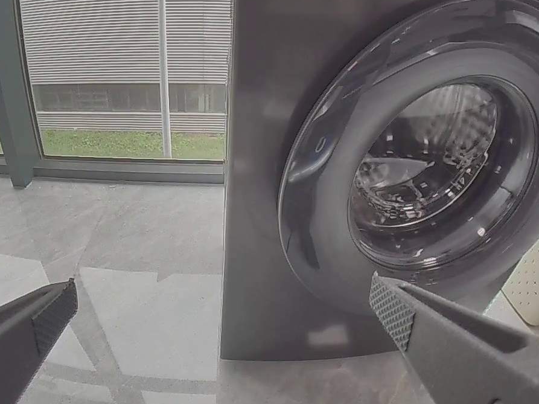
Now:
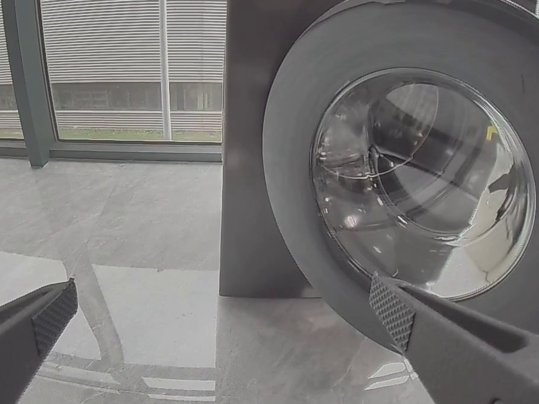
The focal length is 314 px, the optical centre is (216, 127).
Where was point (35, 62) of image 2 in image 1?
[14, 72]
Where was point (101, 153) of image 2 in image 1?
[89, 172]
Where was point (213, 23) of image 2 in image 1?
[216, 28]
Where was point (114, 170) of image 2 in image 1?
[104, 193]
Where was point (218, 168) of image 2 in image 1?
[219, 190]
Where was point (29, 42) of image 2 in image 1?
[8, 50]
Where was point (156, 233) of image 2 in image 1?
[148, 273]
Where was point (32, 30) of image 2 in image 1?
[11, 36]
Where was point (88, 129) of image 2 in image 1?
[76, 145]
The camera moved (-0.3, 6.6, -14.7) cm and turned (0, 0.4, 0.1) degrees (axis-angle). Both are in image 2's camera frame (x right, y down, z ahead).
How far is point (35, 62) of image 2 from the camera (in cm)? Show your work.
In image 1: (14, 72)
Lens distortion: too large to triangulate
Depth ~ 116.7 cm
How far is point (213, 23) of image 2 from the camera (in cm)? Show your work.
In image 1: (216, 28)
Lens distortion: small
Corrected for the turn = (216, 28) rotated by (0, -0.4, -0.1) degrees = (214, 28)
Parallax in y = 28 - 23 = 5 px, too small to triangulate
Depth ~ 117.6 cm
